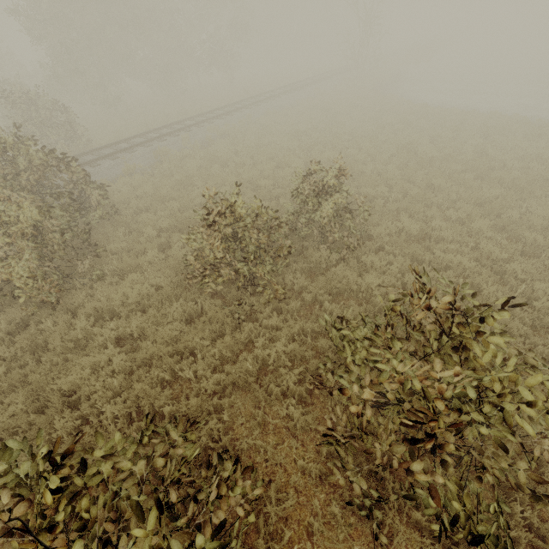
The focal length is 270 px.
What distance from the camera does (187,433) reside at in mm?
3332

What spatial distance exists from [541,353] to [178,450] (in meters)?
6.55

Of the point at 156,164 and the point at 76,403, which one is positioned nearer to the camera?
the point at 76,403

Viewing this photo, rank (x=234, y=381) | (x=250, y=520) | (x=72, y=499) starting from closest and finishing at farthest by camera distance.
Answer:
(x=72, y=499) < (x=250, y=520) < (x=234, y=381)

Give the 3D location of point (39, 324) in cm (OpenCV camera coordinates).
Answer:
(-547, 116, 637)

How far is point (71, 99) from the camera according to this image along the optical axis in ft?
70.4

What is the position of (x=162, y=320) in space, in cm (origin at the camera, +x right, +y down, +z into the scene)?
(-244, 100, 598)

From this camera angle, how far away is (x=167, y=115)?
64.2 ft

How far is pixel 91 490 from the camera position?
7.87ft

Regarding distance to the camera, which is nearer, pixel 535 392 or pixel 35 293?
pixel 535 392

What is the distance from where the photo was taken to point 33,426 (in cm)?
468

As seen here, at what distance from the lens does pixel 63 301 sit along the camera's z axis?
22.4 feet

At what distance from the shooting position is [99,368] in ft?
18.0

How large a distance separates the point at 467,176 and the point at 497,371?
10.1 m

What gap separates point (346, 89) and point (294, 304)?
25.9 m

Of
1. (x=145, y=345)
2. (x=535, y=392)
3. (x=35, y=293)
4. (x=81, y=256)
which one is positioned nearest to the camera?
(x=535, y=392)

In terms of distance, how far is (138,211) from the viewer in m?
10.5

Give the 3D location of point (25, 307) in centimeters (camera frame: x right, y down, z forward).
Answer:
(-576, 76, 635)

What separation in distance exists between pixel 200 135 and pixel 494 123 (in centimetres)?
1642

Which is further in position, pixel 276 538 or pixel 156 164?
pixel 156 164

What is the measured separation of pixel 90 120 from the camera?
22469 millimetres
